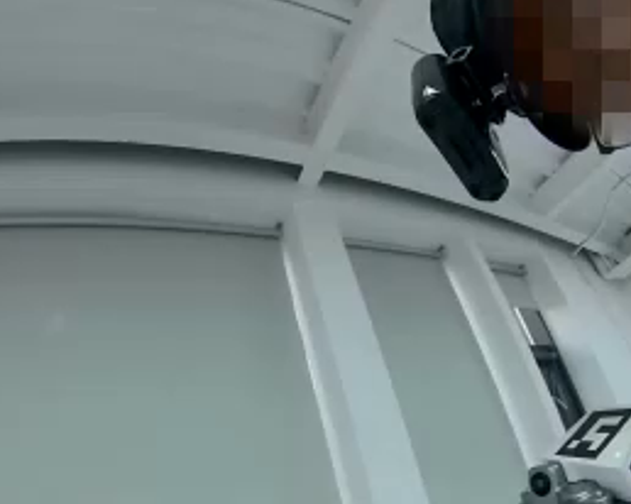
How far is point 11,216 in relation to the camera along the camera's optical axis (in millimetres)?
1201

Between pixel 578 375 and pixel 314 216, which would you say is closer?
pixel 314 216

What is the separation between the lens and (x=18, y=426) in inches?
30.58

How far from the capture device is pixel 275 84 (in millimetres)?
1494

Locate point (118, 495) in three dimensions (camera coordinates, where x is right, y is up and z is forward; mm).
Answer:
(-535, -606, 757)

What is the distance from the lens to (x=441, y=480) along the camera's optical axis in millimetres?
1114

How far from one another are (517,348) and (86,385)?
1.720 m

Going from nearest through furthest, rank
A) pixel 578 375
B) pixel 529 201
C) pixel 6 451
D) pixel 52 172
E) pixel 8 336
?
1. pixel 6 451
2. pixel 8 336
3. pixel 52 172
4. pixel 578 375
5. pixel 529 201

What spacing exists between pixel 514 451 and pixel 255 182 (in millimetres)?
1602

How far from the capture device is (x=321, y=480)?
98.1 cm

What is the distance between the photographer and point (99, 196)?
132.6 cm

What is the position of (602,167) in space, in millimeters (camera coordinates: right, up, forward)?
(1706, 613, 1989)

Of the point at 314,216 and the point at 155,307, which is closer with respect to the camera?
the point at 155,307

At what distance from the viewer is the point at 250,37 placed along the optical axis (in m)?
1.340

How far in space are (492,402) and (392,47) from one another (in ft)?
5.112

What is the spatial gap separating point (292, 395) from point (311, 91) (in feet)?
3.935

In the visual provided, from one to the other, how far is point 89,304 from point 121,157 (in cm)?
59.4

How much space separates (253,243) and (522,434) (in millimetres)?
1445

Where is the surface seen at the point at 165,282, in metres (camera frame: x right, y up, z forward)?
(-0.531, -0.091, 1.271)

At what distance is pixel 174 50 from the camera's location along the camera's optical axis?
1289 mm

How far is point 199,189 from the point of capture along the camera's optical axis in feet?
4.774

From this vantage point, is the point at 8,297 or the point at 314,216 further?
the point at 314,216

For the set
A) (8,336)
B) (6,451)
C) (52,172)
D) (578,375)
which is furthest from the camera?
(578,375)
